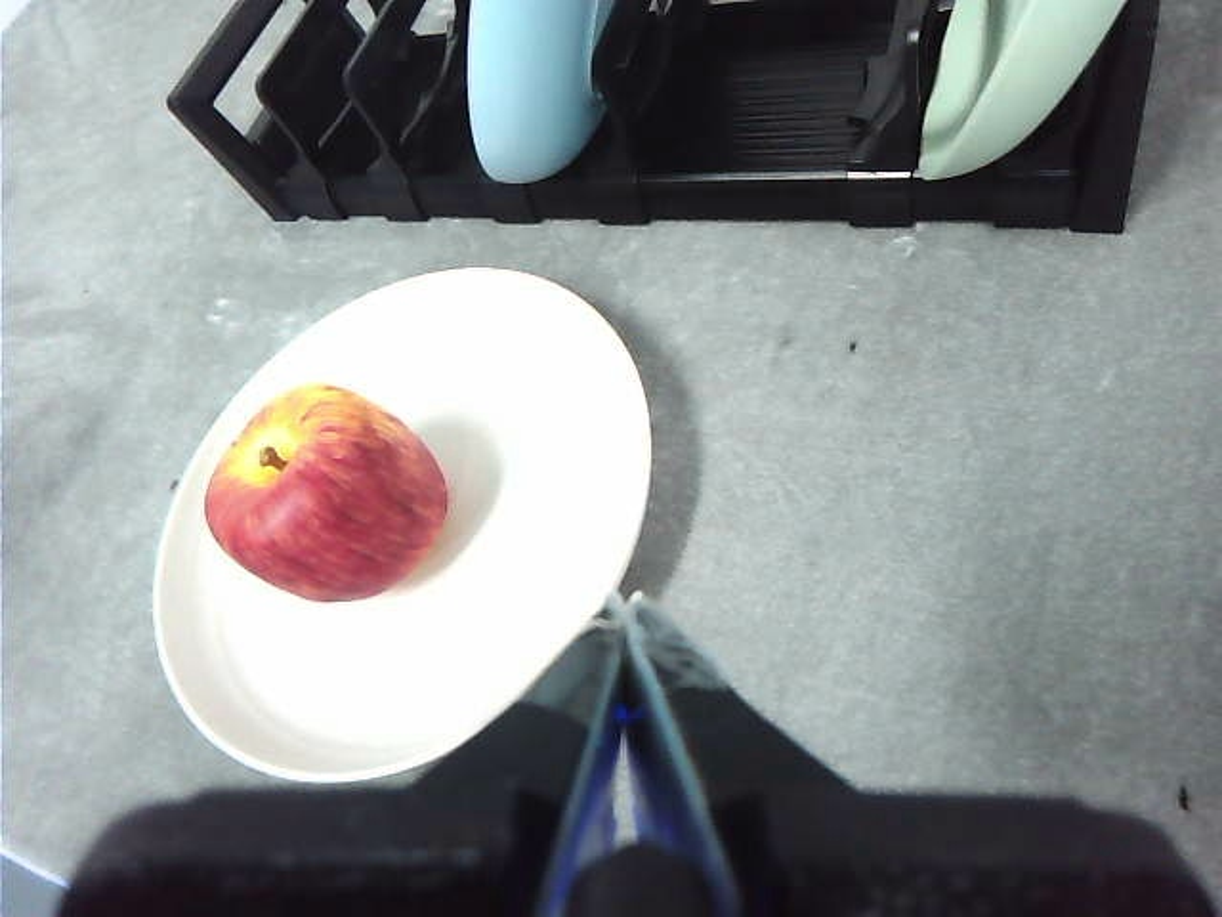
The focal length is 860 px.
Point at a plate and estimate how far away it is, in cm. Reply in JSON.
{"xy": [510, 377], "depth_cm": 34.2}
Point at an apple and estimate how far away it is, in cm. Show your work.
Position in the image: (329, 497)
Endpoints: (237, 437), (420, 559)
Size in the image = sqrt((420 - 237)**2 + (559 - 437)**2) = 220 px
Actual size ~ 7.3 cm
Distance from the camera = focal length * actual size / size in the image = 860 * 7.3 / 220 = 28.5 cm
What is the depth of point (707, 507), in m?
0.296
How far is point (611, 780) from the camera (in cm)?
11.2
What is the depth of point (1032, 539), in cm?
25.4
